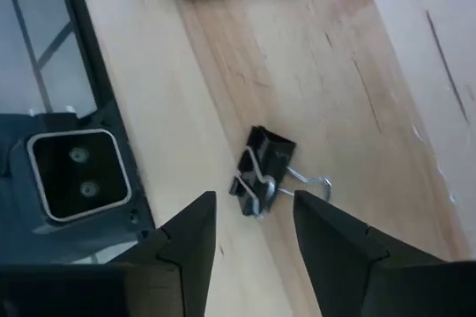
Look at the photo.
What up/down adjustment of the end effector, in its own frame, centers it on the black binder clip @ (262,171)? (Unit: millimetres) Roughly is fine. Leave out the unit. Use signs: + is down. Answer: -11
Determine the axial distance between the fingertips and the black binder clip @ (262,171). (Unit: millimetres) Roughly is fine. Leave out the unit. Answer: 8
